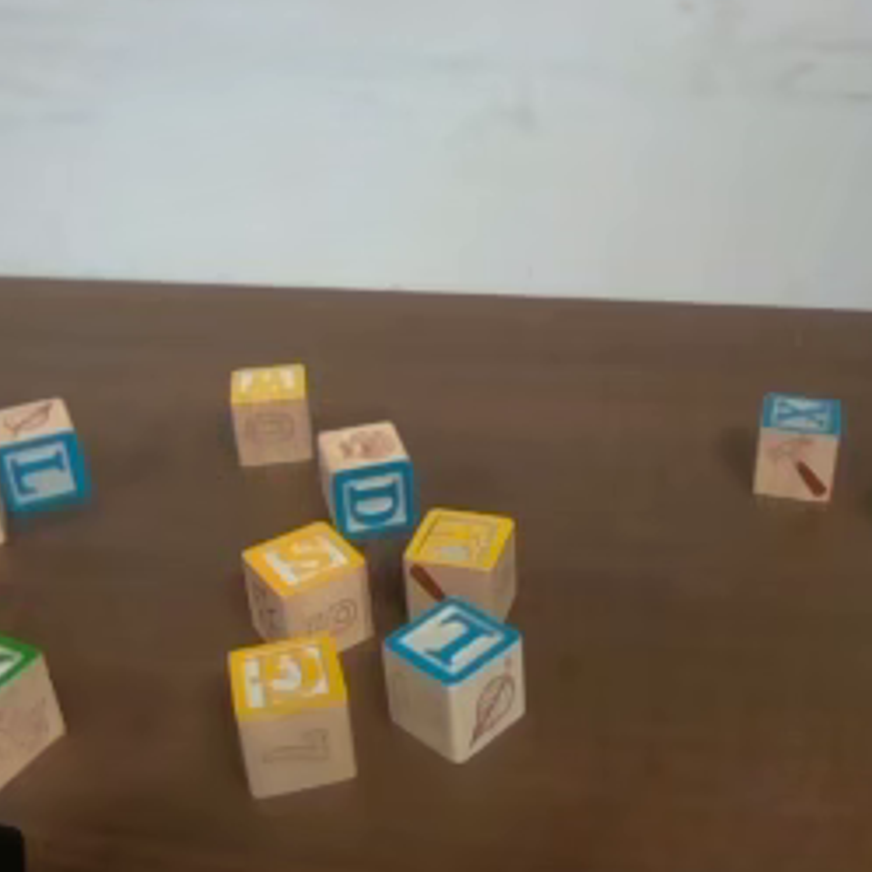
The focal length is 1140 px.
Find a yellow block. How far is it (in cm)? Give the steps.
Pixel: (285, 674)
Opposite edges: (234, 684), (338, 669)
Apparent size = √((338 - 234)² + (684 - 669)²) = 105 px
Physical size ≈ 2.9 cm
Depth = focal length · physical size / apparent size = 1140 · 2.9 / 105 = 31.5 cm
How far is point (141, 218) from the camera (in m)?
0.64
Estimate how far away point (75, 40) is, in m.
0.59
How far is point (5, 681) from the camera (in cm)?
32.1
